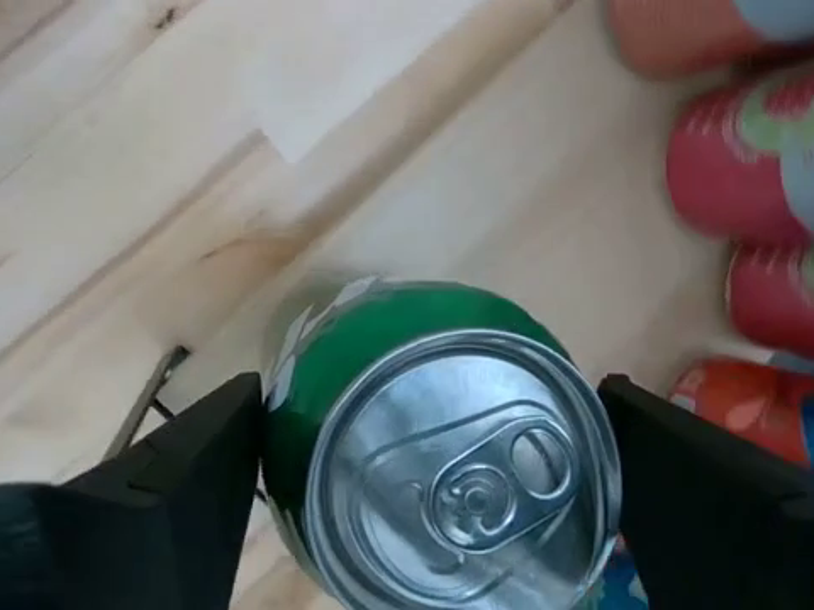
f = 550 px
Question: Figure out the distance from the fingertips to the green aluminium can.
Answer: 2.5cm

